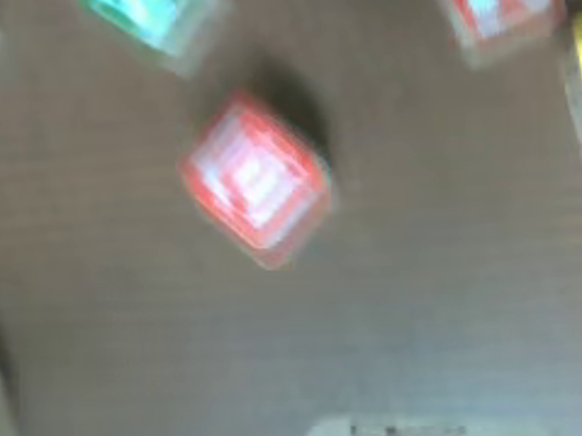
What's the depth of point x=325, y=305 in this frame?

Close to 26.1 centimetres.

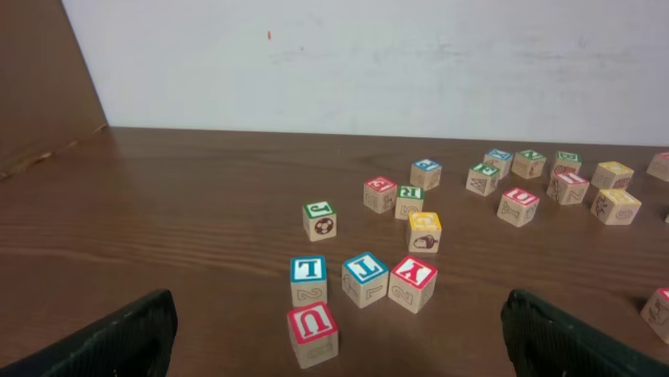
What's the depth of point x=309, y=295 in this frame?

Close to 28.9 centimetres.

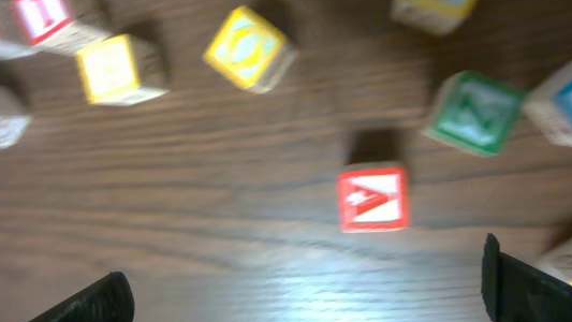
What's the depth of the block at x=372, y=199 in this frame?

Close to 16.4 centimetres.

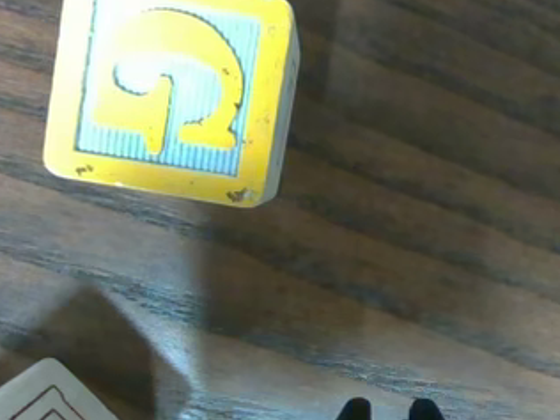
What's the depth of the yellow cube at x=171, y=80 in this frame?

Close to 8.3 centimetres.

